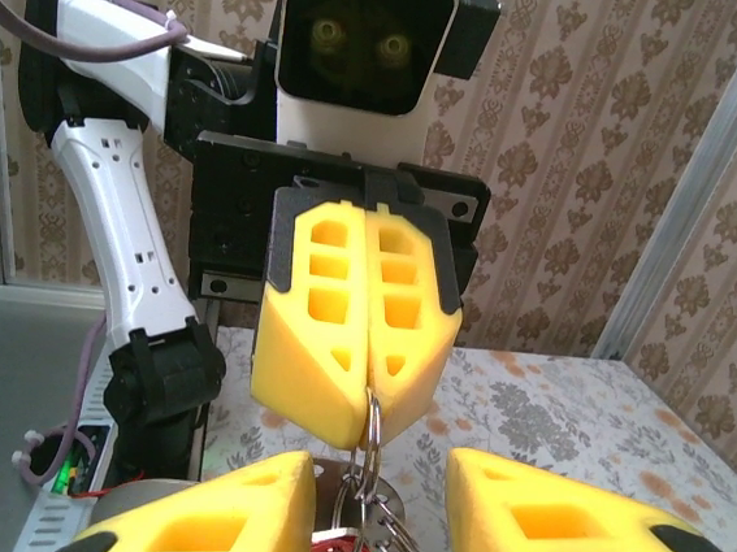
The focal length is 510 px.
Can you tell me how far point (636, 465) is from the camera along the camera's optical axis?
651mm

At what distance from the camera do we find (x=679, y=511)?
59.2 cm

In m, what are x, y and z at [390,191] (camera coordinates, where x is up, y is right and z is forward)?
(0.026, 0.007, 0.156)

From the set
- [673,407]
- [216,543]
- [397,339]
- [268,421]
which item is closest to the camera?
[216,543]

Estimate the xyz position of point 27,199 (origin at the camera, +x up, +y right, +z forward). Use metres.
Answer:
(0.100, -0.444, 0.663)

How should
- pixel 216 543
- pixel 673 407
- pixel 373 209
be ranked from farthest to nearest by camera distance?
pixel 673 407, pixel 373 209, pixel 216 543

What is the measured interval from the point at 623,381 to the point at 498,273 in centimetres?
27.7

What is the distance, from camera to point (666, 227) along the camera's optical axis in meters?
0.862

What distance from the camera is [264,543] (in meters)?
0.061

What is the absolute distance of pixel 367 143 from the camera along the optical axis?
0.565 ft

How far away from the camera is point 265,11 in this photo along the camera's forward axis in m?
0.619

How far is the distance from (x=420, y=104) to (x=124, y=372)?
35.2 centimetres

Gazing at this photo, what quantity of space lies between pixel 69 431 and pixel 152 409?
0.145 metres

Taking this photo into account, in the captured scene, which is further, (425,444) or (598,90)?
(598,90)

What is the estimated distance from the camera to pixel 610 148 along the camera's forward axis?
0.789 meters

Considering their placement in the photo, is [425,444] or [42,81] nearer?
[42,81]

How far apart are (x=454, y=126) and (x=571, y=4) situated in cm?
22.1

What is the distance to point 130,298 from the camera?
1.357ft

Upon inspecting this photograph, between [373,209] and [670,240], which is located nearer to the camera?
[373,209]

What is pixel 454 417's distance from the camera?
2.155ft

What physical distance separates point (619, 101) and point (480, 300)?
1.238ft

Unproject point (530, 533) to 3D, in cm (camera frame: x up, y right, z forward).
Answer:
(-3.7, 2.3, 7.2)

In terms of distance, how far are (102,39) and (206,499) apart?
0.389m
